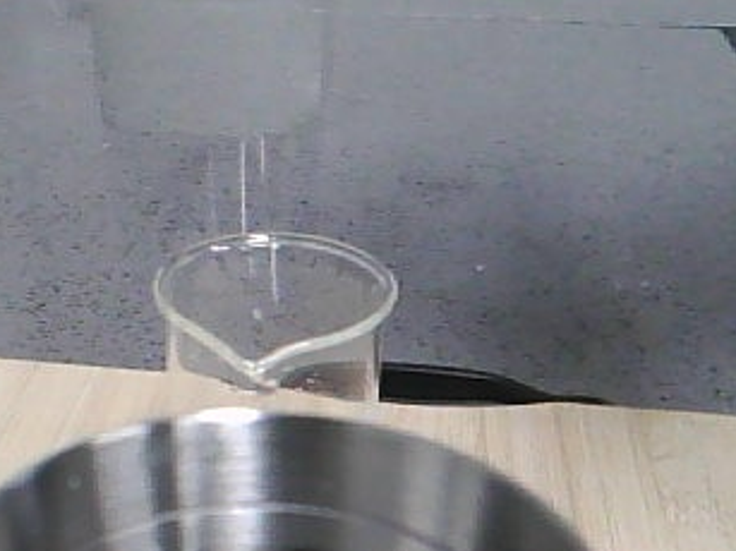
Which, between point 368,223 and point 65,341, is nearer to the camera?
point 65,341

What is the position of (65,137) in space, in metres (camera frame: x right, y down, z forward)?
(-0.135, -0.062, 0.524)

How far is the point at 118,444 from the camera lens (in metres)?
0.121

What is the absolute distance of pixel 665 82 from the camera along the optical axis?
64.3cm

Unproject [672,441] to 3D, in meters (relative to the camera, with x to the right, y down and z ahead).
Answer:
(0.077, 0.042, 0.307)

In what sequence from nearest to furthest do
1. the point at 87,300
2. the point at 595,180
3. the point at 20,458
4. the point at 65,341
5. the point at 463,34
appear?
1. the point at 20,458
2. the point at 65,341
3. the point at 87,300
4. the point at 595,180
5. the point at 463,34

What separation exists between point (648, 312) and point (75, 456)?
318 mm

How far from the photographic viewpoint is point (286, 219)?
46.1cm

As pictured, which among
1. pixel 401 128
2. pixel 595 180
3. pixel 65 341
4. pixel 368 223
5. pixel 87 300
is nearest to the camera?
pixel 65 341

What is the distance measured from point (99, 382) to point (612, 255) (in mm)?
216

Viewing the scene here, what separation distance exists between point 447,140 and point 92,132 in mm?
162

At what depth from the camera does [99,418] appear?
0.296 meters

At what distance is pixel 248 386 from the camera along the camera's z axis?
23.1cm

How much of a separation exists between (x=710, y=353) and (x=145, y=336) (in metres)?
0.180

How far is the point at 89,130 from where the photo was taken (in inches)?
21.08

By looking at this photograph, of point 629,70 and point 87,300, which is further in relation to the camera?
point 629,70

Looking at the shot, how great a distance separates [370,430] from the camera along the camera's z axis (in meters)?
0.125

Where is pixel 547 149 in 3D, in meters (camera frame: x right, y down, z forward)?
(0.080, -0.056, 0.544)

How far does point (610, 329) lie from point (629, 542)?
0.451 ft

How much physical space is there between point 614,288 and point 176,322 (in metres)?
0.230

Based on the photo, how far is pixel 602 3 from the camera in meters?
0.785

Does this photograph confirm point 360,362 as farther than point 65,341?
No

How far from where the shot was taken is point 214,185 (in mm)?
485
